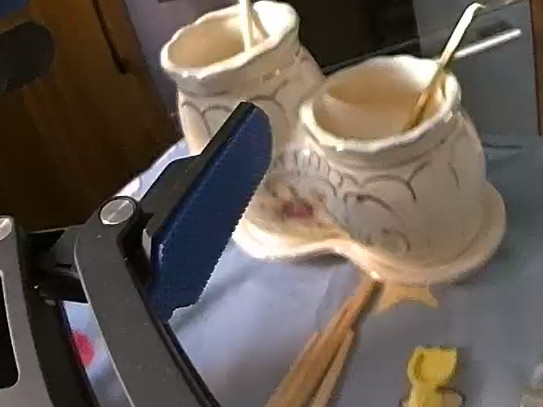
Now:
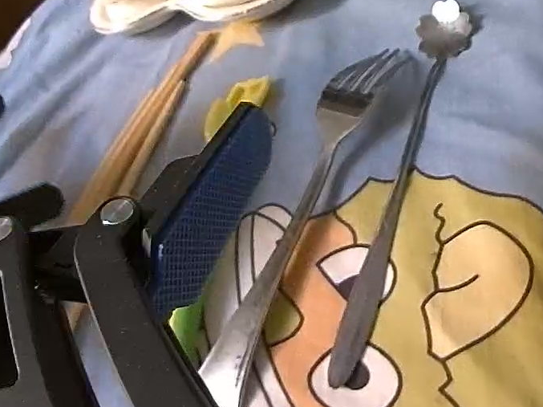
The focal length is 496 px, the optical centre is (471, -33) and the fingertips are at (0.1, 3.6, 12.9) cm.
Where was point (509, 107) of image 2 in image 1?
out of view
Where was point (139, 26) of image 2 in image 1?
[292, 257]
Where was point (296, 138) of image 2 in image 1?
out of view
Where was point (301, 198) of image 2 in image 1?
out of view
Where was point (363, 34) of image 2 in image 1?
out of view
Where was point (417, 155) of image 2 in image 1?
out of view
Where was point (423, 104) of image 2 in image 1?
out of view
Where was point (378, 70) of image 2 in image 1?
out of view
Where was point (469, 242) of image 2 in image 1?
out of view
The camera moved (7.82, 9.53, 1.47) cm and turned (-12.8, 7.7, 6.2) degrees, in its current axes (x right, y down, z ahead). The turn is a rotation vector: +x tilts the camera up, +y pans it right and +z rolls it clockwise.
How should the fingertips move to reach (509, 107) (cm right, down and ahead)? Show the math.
Same point in image 1: out of view, so can't triangulate
Estimated depth ≈ 18.9 cm
Right of the camera ≈ 1.5 cm
Down from the camera ≈ 5.5 cm
Offset = (right, down, depth) − fingertips = (1.5, 5.5, 18.9) − (0.1, 3.6, 12.9) = (1.4, 1.9, 6.0) cm
Is that point where the fingertips would close? no
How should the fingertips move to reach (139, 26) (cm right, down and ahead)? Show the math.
Same point in image 1: (292, 257)
Lens distortion: too large to triangulate
Estimated depth ≈ 26.0 cm
Right of the camera ≈ -20.9 cm
Down from the camera ≈ 3.7 cm
Offset = (right, down, depth) − fingertips = (-20.9, 3.7, 26.0) − (0.1, 3.6, 12.9) = (-21.0, 0.1, 13.1) cm
Is that point where the fingertips would close? no
